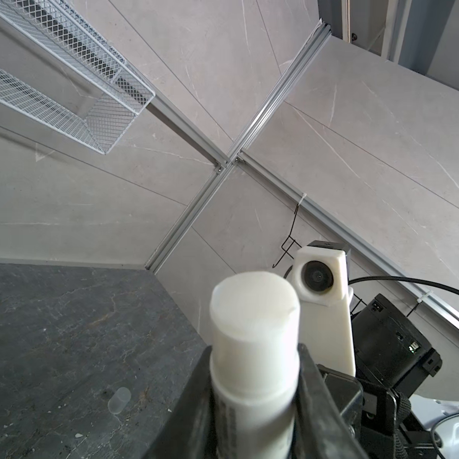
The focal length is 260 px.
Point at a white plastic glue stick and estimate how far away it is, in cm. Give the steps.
Pixel: (255, 303)
Edges: (210, 365), (299, 365)
Span in pixels = 299 - 210 = 89 px
Real span ≈ 2.4 cm
Distance = focal length · real span / span in pixels = 260 · 2.4 / 89 = 7.0 cm
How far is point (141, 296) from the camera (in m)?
0.695
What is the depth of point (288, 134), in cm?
83.1
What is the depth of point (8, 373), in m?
0.355
